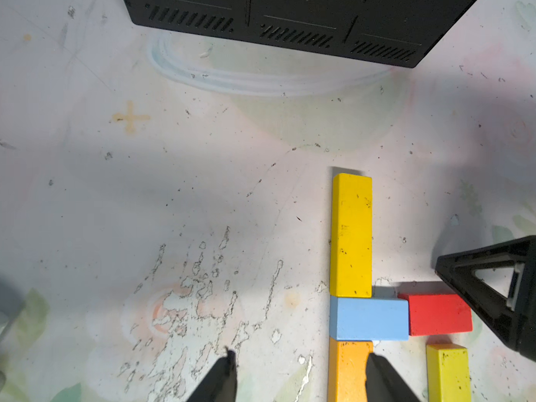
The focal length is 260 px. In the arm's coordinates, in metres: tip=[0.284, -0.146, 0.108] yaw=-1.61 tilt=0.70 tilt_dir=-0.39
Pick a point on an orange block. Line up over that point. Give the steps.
Orange block: pixel (347, 382)
Spot straight below the gripper: (264, 307)
Offset right in the picture ≈ 0.057 m
Offset up in the picture ≈ -0.048 m
Picture right, in the arm's axes = (cos(yaw), sin(yaw)) = (cos(-1.61), sin(-1.61)) = (-0.039, -0.999)
Picture up, in the arm's axes = (-sin(yaw), cos(yaw)) = (0.999, -0.039)
Move = offset right · picture right + offset up · picture up = 0.057 · (-0.039, -0.999) + (-0.048) · (0.999, -0.039) = (-0.050, -0.055) m
Goal = tip + move = (0.284, -0.146) + (-0.050, -0.055) = (0.234, -0.201) m
Distance to move = √((-0.050)² + (-0.055)²) = 0.074 m
Lined up to begin with (within 0.02 m)? 0.074 ≥ 0.02, so no
